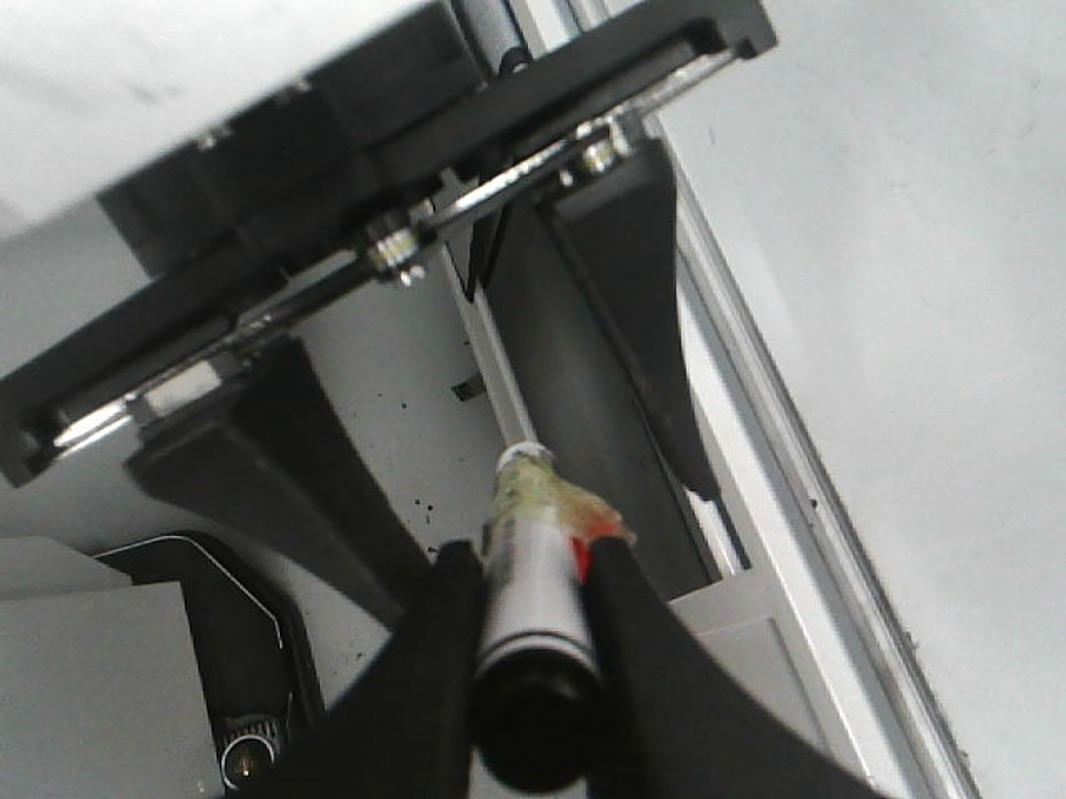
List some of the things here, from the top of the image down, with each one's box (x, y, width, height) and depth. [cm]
black plastic part: [543, 140, 175, 359]; 13.6 cm
black plastic part: [127, 340, 301, 284]; 13.6 cm
black plastic part: [98, 533, 227, 206]; 90.0 cm

